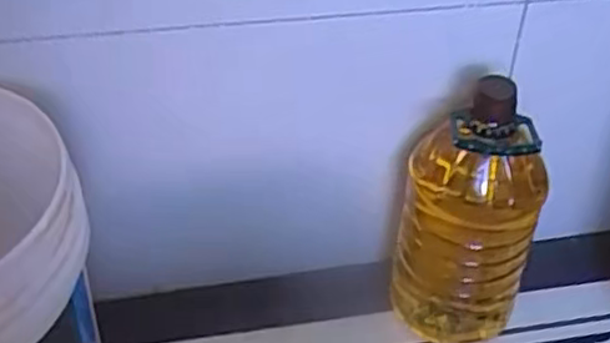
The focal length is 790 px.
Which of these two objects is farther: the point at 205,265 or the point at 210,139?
the point at 205,265

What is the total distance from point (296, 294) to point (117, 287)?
29.4 cm

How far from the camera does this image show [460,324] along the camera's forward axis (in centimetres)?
94.8

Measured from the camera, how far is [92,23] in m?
0.746

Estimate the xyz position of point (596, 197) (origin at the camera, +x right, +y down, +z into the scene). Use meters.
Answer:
(0.392, 0.035, 1.052)

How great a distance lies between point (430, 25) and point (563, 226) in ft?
1.390

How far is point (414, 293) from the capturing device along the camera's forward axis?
3.154ft

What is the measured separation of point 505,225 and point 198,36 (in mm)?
375

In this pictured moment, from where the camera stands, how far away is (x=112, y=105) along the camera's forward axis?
876 mm

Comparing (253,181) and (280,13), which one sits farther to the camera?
(253,181)

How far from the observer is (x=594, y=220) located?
1.078 meters

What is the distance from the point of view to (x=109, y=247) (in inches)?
42.95

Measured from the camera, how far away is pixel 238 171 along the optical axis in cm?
98.9

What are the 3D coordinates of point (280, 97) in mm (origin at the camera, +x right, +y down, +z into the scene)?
(-28, -83, 885)

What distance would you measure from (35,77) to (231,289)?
36.5 centimetres

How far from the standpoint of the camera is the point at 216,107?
890 millimetres

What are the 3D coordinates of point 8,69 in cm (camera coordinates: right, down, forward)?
(-30.3, -10.5, 81.1)

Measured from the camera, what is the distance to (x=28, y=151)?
2.482 ft

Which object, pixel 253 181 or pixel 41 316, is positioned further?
pixel 253 181

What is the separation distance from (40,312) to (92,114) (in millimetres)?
327

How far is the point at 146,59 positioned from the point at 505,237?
16.53 inches

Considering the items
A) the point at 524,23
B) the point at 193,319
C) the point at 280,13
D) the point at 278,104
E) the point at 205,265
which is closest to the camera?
the point at 280,13

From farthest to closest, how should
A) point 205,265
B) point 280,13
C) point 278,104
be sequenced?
point 205,265, point 278,104, point 280,13
